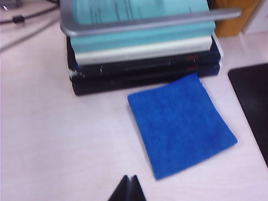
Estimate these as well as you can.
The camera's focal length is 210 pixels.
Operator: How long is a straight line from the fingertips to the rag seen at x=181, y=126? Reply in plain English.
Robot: Distance from the fingertips to the rag seen at x=181, y=126: 29.2 cm.
